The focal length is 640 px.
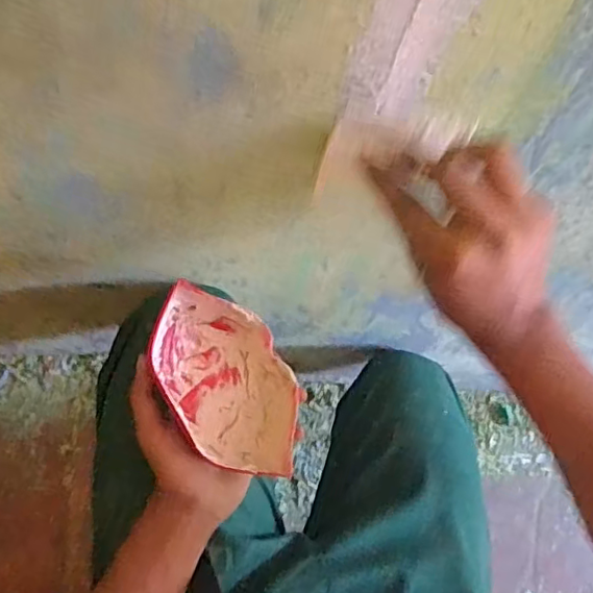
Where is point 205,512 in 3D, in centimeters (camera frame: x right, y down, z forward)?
(-6.9, 16.2, 45.0)

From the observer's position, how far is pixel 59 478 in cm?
72.0

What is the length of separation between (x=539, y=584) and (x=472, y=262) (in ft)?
2.145

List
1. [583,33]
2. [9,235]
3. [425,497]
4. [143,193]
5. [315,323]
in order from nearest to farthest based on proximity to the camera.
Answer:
[583,33] → [143,193] → [9,235] → [425,497] → [315,323]

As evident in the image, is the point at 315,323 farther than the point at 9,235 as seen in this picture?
Yes

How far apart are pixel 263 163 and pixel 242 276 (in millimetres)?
175

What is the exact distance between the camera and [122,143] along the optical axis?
40.8 centimetres

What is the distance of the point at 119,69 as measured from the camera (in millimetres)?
355

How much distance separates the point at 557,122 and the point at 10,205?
370 millimetres

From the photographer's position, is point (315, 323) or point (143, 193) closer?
point (143, 193)

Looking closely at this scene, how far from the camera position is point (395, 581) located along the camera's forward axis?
20.33 inches

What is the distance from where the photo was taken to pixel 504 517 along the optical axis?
0.881m

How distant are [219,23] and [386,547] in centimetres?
40.9

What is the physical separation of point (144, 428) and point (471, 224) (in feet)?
0.837

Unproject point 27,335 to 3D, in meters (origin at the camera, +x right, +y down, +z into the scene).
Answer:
(-0.308, 0.047, 0.692)

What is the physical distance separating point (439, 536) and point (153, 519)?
25.3 centimetres

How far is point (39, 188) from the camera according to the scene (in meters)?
0.446

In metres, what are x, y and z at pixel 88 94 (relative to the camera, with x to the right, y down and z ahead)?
(-0.121, -0.111, 0.367)

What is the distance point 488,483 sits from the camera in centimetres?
89.8

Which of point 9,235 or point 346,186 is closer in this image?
point 346,186

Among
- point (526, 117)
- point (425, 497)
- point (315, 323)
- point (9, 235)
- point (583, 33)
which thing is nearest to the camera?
point (583, 33)

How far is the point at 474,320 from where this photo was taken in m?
0.414

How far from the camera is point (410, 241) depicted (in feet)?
1.378
